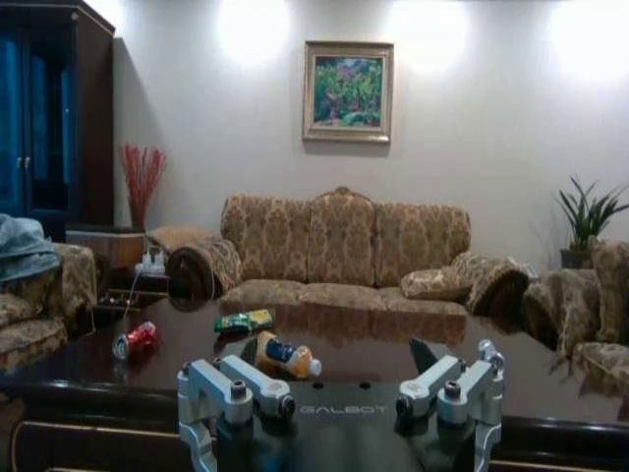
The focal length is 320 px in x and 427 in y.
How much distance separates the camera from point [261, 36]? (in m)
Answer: 2.86 m
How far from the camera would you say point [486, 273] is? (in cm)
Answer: 197 cm
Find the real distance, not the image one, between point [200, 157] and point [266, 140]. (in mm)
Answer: 628 mm
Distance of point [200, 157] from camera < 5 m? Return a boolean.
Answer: True
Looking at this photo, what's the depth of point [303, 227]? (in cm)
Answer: 264 cm
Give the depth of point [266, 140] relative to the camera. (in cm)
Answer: 292 cm
